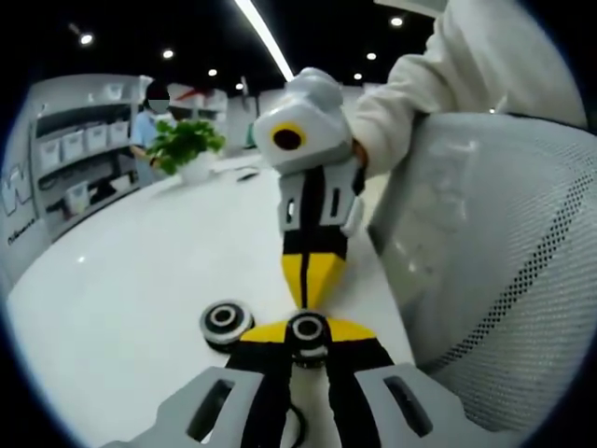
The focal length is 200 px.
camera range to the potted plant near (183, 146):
63.2 cm
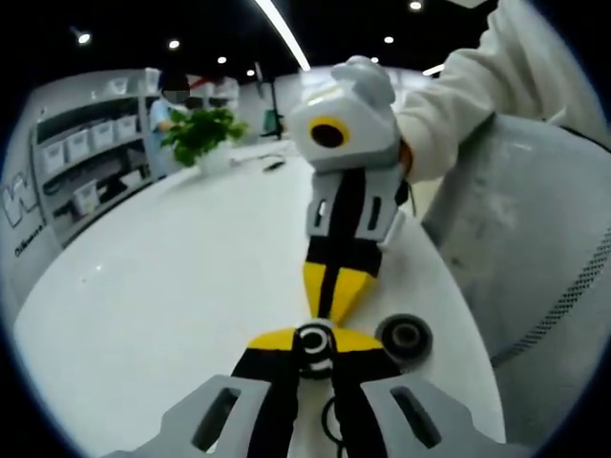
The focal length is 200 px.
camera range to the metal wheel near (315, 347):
11.5 cm
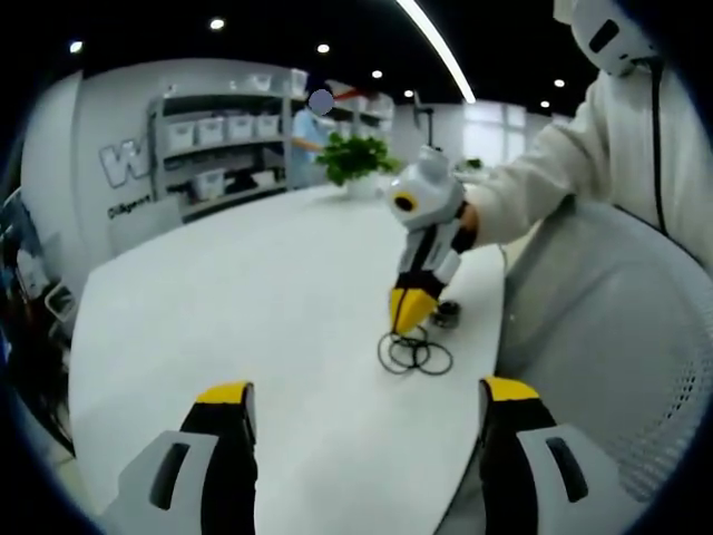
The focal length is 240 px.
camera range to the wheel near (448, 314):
26.6 cm
